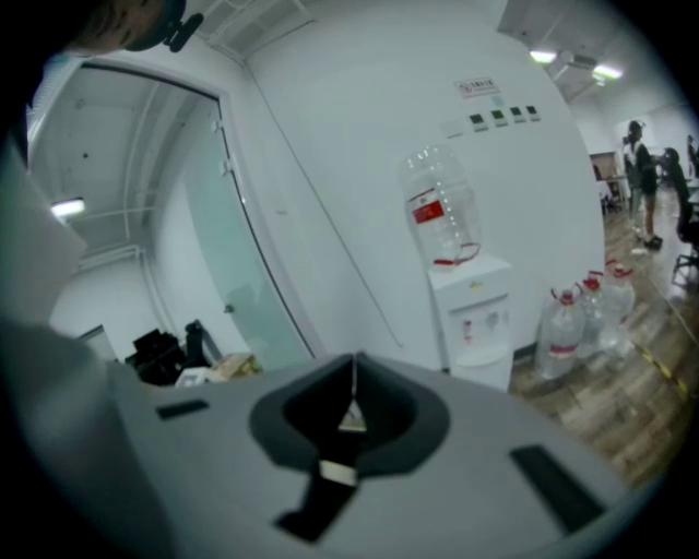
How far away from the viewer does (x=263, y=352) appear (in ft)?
3.559

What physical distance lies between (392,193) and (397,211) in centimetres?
8.8

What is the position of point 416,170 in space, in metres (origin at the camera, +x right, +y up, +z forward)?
(0.222, 0.365, 0.494)

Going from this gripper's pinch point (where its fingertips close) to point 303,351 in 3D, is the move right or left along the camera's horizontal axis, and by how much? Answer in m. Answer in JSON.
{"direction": "left", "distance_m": 0.251}

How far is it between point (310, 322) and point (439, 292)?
630 mm

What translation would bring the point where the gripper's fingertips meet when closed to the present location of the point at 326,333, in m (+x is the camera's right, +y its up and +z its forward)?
(-0.145, -0.280, 0.803)

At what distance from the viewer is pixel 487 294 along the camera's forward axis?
47.6 centimetres

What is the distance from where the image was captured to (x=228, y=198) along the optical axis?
2.278 feet

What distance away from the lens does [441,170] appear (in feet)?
1.466

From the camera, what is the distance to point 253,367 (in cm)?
138.3

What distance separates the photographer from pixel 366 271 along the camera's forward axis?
2.881 feet

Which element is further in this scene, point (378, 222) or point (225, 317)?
point (225, 317)

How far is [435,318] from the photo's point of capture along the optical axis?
2.760 ft

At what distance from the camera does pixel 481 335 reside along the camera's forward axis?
541 mm

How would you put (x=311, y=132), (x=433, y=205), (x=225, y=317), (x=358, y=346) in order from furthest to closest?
(x=225, y=317), (x=358, y=346), (x=311, y=132), (x=433, y=205)

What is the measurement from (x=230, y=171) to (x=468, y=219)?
3.641ft

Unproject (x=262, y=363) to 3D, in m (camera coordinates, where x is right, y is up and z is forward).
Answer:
(-0.769, -0.748, 1.211)

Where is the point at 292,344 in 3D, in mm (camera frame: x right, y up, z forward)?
(-327, -373, 824)

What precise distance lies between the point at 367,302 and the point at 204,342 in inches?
111.73

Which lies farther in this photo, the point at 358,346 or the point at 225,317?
the point at 225,317

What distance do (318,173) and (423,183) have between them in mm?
583

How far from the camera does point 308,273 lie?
924 mm

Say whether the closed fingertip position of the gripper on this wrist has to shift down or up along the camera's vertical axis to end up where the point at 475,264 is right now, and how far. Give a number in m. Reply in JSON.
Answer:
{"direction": "up", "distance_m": 0.095}

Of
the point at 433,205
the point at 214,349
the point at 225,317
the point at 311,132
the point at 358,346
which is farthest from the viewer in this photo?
the point at 214,349

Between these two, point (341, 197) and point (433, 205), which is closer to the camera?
point (433, 205)

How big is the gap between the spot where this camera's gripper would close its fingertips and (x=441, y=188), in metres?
0.568

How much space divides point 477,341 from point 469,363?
0.101 m
